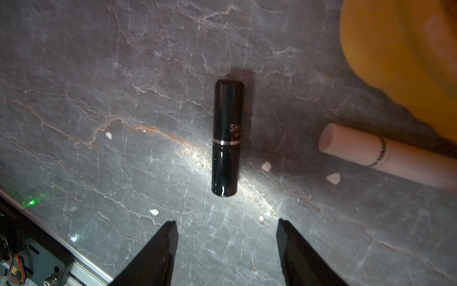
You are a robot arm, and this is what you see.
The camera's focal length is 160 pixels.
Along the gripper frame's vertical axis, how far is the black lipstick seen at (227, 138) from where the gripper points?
4.1 centimetres up

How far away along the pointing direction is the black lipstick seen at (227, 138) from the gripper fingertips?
about 3.3 centimetres

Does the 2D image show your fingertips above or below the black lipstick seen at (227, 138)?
below

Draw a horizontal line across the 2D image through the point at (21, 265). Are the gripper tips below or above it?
above

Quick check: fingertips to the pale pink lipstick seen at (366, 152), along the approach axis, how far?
about 1.9 centimetres

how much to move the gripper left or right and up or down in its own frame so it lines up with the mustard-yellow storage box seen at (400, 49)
10.0 centimetres right, then 9.0 centimetres up

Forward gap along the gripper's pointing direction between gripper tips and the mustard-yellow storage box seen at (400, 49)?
about 4.2 centimetres

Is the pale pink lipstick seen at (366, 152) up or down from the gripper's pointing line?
up

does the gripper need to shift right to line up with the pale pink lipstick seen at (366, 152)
yes

